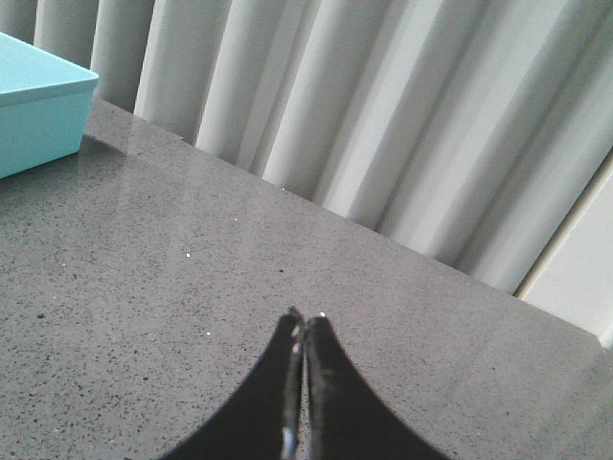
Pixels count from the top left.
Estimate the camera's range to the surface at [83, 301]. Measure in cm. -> 39.2 centimetres.
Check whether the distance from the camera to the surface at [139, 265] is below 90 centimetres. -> Yes.
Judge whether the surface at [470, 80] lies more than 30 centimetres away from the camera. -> Yes.
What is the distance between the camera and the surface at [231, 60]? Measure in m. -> 0.692 metres.
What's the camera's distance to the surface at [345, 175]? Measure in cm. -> 70.4 centimetres.
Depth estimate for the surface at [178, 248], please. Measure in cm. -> 49.9 centimetres.
